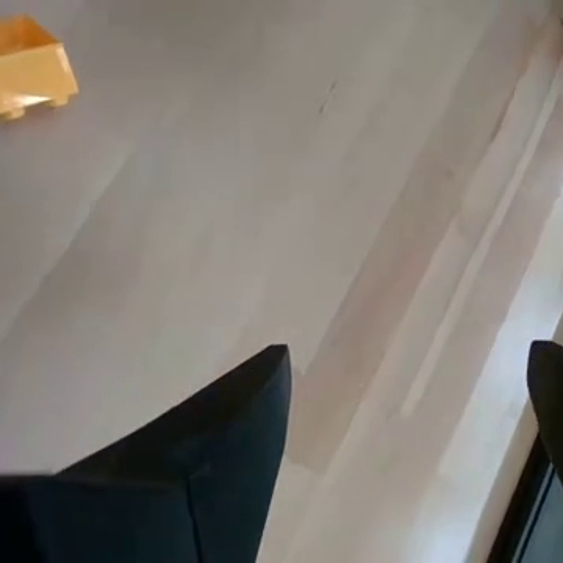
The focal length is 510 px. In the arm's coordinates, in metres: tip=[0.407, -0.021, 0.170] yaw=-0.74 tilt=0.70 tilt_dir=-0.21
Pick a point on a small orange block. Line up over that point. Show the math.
Small orange block: pixel (11, 57)
Going straight down, the gripper lands at: (172, 309)
Error right in the image ≈ -0.066 m
Error up in the image ≈ 0.093 m
Image right, in the arm's axes = (cos(yaw), sin(yaw)) = (cos(-0.74), sin(-0.74)) = (0.738, -0.674)
Image up, in the arm's axes = (-sin(yaw), cos(yaw)) = (0.674, 0.738)
Move = error right * image right + error up * image up = -0.066 * (0.738, -0.674) + 0.093 * (0.674, 0.738) = (0.014, 0.113) m
Goal = tip + move = (0.407, -0.021) + (0.014, 0.113) = (0.421, 0.092) m
Distance to move = sqrt(0.014^2 + 0.113^2) = 0.114 m
Lined up before the move (within 0.02 m)? 0.114 >= 0.02, so no
